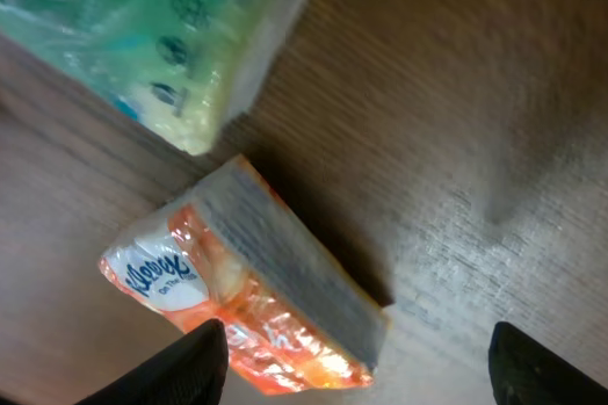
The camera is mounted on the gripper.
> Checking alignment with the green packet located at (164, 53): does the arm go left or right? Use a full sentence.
The green packet located at (164, 53) is positioned to the gripper's left.
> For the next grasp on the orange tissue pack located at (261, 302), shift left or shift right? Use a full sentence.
Relative to my fingers, the orange tissue pack located at (261, 302) is on my left.
